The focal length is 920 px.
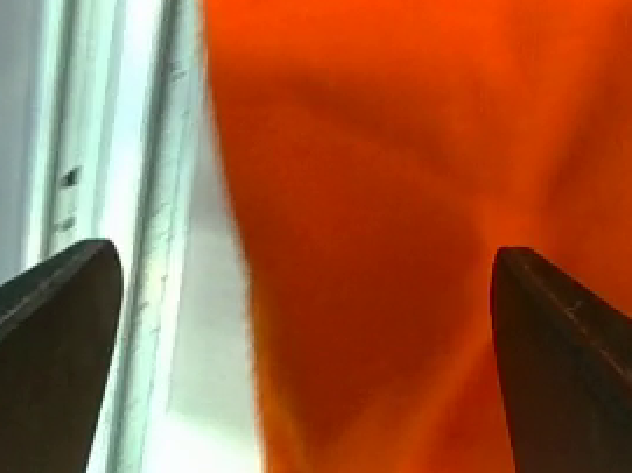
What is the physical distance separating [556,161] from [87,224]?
0.351 ft

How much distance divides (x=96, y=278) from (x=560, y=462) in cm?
7.4

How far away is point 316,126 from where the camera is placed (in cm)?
15.4

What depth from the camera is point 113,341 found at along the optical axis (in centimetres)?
15.4

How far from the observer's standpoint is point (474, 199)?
0.160m

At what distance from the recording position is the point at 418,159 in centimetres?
15.7

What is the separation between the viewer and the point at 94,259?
0.143 m

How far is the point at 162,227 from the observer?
0.197m

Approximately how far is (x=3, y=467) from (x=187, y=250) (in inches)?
3.73

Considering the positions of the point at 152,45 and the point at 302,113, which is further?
the point at 152,45

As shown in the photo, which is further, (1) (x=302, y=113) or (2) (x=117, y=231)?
(2) (x=117, y=231)

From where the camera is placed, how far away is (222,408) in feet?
0.670

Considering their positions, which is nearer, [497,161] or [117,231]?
[497,161]

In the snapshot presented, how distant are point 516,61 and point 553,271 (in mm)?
45

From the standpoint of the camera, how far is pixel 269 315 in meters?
0.158

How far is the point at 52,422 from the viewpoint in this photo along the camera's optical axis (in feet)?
0.402

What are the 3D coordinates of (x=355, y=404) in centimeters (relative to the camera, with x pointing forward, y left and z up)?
(16.5, -0.7, -3.0)

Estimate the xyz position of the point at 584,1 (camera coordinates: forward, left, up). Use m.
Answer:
(0.152, -0.046, 0.040)

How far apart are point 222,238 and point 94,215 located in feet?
0.108

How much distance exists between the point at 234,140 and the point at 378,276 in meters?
0.035

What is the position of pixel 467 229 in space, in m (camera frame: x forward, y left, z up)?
(0.161, -0.027, 0.001)
